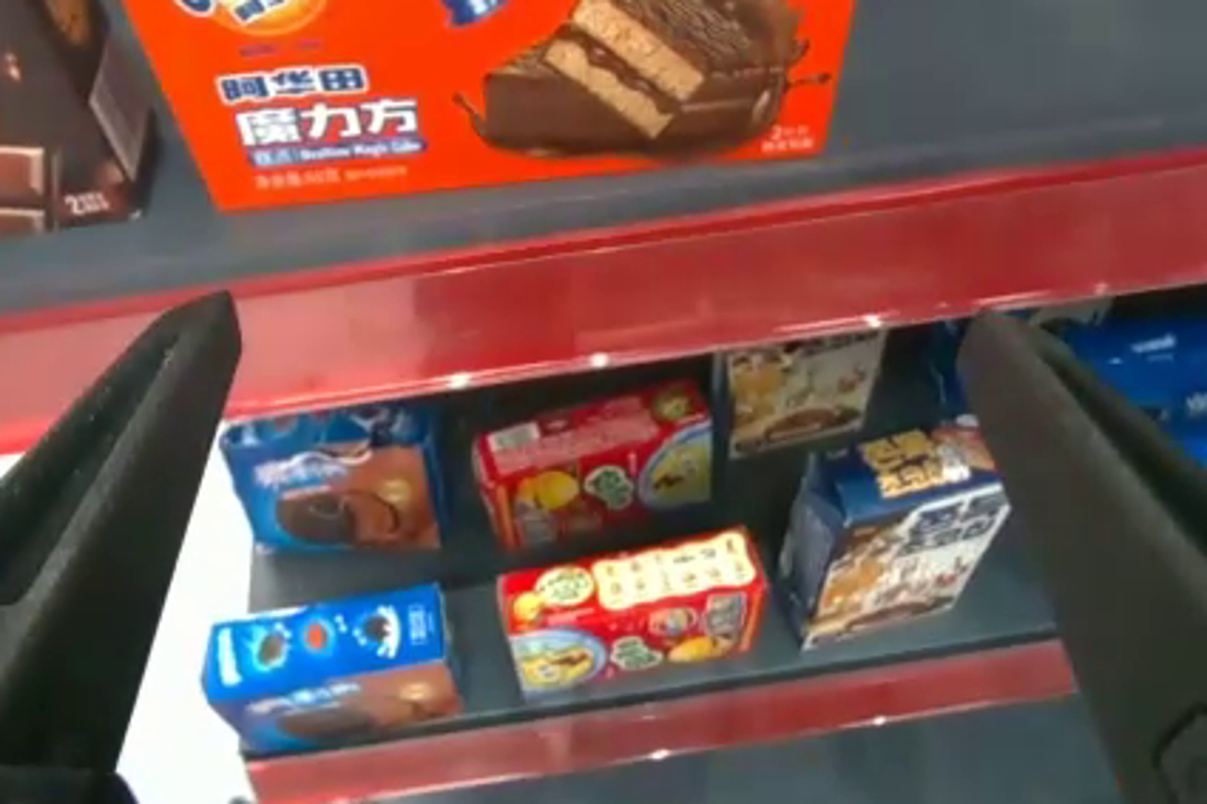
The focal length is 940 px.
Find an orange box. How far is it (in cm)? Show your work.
Position in the image: (433, 29)
Edge pixels: (140, 36), (847, 36)
Size in the image = 847 - 140 = 707 px
Physical size ≈ 18.2 cm
Depth = focal length × physical size / size in the image = 940 × 18.2 / 707 = 24.2 cm
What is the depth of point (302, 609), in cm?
55.4
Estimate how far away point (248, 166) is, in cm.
26.8
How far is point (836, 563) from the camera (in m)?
0.532
